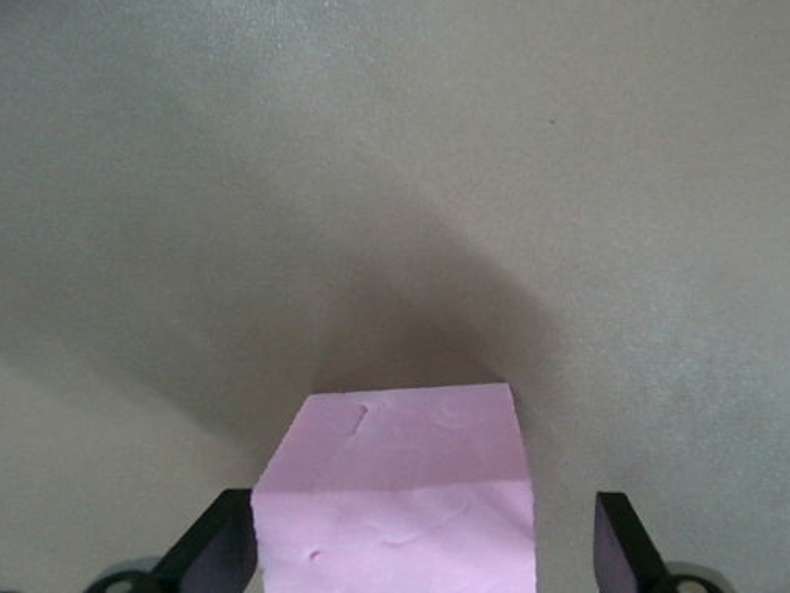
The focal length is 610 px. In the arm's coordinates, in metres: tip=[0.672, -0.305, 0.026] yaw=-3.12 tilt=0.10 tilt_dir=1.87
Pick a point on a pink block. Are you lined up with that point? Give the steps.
Pink block: at (397, 545)
Going straight down, the gripper lands at: (424, 528)
Gap right in the picture ≈ -0.004 m
Gap up in the picture ≈ 0.013 m, ignoring height (the point only appears below the landing spot because of the viewpoint)
Picture right, in the arm's axes = (cos(yaw), sin(yaw)) = (cos(-3.12), sin(-3.12)) = (-1.000, -0.022)
Picture up, in the arm's axes = (-sin(yaw), cos(yaw)) = (0.022, -1.000)
Move = gap right × picture right + gap up × picture up = -0.004 × (-1.000, -0.022) + 0.013 × (0.022, -1.000) = (0.004, -0.013) m
New position = tip + move = (0.672, -0.305) + (0.004, -0.013) = (0.676, -0.318) m
Length of the move = √(0.004² + (-0.013)²) = 0.014 m
Lined up (within 0.02 m)? 0.014 < 0.02, so yes
